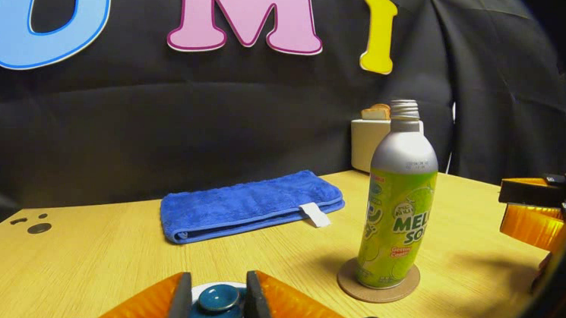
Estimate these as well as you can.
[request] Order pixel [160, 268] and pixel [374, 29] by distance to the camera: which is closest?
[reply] pixel [160, 268]
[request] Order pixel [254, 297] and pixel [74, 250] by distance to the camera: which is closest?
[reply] pixel [254, 297]
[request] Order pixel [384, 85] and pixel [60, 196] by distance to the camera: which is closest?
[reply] pixel [60, 196]
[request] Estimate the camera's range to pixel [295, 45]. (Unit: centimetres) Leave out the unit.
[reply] 51.6
